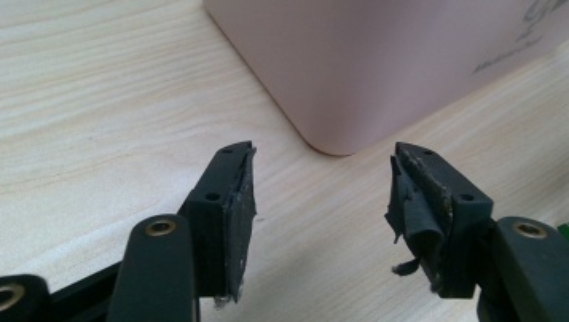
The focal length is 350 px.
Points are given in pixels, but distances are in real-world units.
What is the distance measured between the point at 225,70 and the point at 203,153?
5.4 centimetres

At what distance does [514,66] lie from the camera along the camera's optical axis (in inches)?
7.68

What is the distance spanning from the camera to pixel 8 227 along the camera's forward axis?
0.136 metres

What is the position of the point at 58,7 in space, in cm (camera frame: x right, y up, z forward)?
(-13.3, 9.0, 20.3)

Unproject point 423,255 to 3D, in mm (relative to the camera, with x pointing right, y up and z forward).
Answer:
(34, -23, 83)

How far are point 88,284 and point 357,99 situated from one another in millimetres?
101

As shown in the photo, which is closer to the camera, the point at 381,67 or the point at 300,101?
the point at 381,67

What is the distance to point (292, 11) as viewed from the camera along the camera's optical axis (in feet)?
0.421

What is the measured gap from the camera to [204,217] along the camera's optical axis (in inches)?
2.94

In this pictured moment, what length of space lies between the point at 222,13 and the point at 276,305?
0.147m

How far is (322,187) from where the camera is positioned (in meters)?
0.157

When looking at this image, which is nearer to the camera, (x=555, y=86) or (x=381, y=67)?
(x=381, y=67)

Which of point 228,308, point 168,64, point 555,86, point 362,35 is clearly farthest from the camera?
point 555,86

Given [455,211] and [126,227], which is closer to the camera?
[455,211]

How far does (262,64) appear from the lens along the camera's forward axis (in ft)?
0.556

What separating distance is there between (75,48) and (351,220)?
0.170 metres

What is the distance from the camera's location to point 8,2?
201 millimetres

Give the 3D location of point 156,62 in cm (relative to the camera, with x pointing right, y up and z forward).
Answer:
(-6.9, 5.3, 18.7)

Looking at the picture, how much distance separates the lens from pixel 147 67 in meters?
0.185

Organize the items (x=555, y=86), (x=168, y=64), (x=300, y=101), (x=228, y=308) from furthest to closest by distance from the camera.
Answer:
(x=555, y=86)
(x=168, y=64)
(x=300, y=101)
(x=228, y=308)

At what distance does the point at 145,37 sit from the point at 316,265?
0.510 ft

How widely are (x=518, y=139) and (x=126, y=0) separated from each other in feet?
0.797

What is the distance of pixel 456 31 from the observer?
0.116 m
